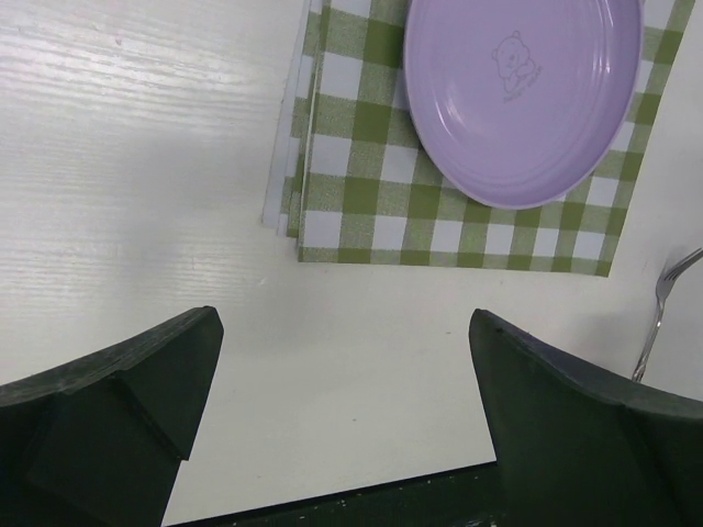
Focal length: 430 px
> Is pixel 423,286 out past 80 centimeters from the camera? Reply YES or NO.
NO
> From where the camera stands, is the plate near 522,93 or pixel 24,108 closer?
pixel 24,108
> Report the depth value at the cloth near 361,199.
approx. 29.1 centimeters
